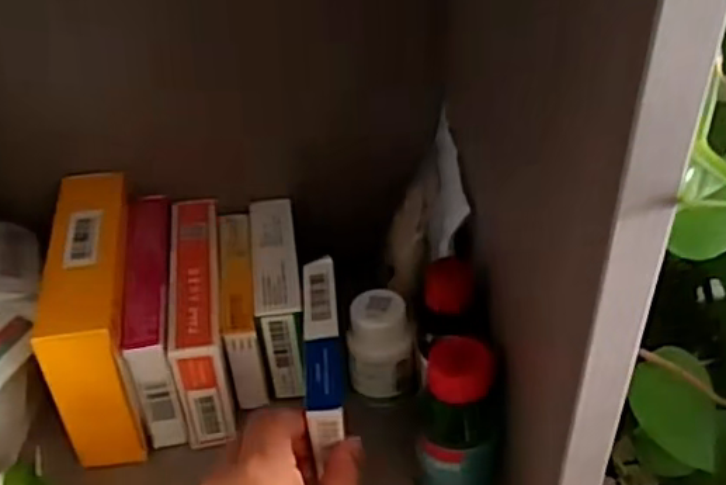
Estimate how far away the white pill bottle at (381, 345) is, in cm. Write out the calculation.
Edges: (381, 288), (381, 401)
Actual size ≈ 6.4 cm
Size in the image = 401 − 288 = 113 px
Focal length ≈ 810 px
Distance from the camera = focal length × actual size ÷ size in the image = 810 × 6.4 ÷ 113 = 45.9 cm
